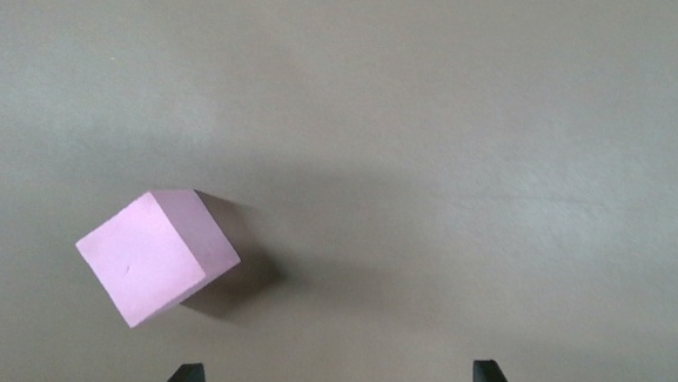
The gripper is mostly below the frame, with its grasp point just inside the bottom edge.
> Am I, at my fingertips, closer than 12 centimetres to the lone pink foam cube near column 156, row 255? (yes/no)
No
